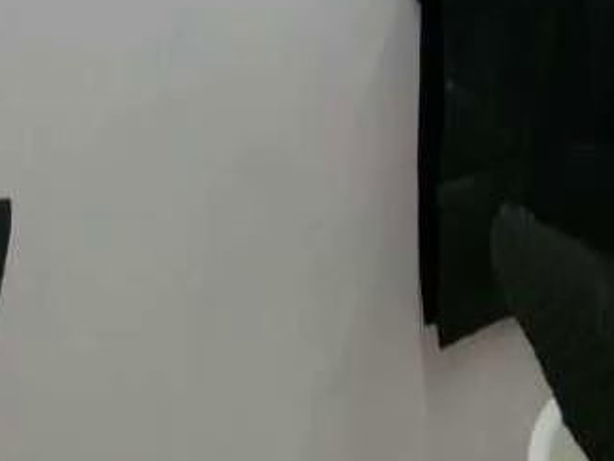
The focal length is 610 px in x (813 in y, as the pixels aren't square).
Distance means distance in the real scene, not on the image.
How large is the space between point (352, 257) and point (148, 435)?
22.8 cm

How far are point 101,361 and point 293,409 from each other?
0.621ft

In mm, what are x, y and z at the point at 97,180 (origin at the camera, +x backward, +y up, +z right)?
(-476, 30, -169)

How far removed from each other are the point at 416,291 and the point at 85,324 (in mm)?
299

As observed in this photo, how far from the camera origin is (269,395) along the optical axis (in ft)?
1.931

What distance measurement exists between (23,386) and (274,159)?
0.266 m

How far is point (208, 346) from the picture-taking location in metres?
0.555

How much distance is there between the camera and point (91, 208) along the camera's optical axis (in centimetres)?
48.1

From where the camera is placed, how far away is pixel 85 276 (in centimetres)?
49.5

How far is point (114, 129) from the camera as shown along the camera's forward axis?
1.537ft

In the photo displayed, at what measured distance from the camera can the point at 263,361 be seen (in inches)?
22.63

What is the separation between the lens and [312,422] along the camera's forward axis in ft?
1.998

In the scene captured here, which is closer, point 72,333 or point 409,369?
point 72,333

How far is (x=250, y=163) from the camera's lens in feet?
1.658

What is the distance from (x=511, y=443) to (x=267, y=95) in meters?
0.377

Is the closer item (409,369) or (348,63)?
(348,63)

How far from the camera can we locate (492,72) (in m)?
0.507

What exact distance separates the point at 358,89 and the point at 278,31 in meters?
0.077

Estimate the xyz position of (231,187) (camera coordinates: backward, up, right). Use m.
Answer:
(-0.508, 0.027, -0.063)

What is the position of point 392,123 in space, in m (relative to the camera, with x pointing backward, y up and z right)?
(-0.529, 0.067, 0.069)
